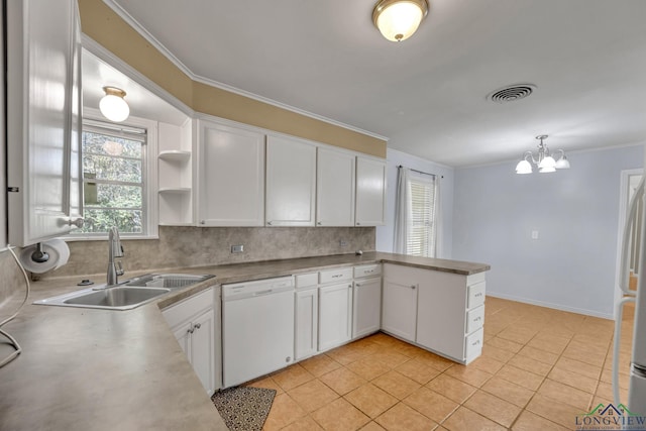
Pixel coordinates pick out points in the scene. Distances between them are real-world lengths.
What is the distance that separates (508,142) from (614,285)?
2514 mm

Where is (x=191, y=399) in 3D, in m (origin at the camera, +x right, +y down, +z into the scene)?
(-0.31, 0.43, 0.62)

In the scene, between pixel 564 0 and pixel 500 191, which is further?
pixel 500 191

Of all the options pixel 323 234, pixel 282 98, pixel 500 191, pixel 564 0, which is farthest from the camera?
pixel 500 191

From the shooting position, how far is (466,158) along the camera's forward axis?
475cm

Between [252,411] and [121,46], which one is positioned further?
[252,411]

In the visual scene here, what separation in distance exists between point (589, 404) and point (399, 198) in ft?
9.68

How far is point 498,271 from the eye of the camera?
4816 millimetres

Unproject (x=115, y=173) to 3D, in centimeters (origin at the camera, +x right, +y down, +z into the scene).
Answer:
(-168, -34, 214)

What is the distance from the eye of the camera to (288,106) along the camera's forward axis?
2727mm

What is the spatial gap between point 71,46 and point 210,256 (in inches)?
73.3

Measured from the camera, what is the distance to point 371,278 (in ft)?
9.91

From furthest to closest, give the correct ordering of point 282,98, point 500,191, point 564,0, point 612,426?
point 500,191, point 282,98, point 612,426, point 564,0

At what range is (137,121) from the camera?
7.12ft

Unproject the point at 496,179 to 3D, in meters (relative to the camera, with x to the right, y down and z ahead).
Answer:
(3.22, -0.68, 4.91)

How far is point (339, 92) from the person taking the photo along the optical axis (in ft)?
7.91

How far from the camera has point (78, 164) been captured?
103 cm

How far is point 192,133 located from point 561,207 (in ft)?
17.3

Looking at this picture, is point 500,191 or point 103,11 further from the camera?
point 500,191

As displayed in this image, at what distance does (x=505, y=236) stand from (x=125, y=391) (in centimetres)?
560

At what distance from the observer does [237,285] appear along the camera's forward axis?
2057mm

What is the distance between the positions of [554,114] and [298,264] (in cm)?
304

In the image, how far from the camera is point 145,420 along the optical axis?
546 millimetres
